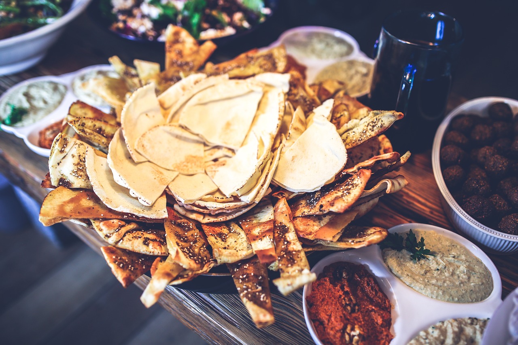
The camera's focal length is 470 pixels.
(1) Does the white ceramic plate at (321, 62) appear deeper in the image than the pile of pita chips at (221, 171)?
Solution: Yes.
(2) If I'm looking through this camera, how far away is the parsley sprig garnish at (408, 245) in inches? Just the number.
Solution: 20.0
(3) Let me know the depth of the baba ganoush dip at (442, 269). [inches] Just the number.
Solution: 19.4
(4) Check whether the distance from the camera to the toasted flatbread piece at (79, 208) exceeds 10 inches.
Solution: Yes.
(5) how far apart the white ceramic plate at (321, 62) and the falafel ball at (479, 207)
[inches] Just the number.
Solution: 14.7
(6) How much further from the lens than the surface at (66, 167) is the surface at (447, 134) in inches? Just the number.
Solution: 4.1
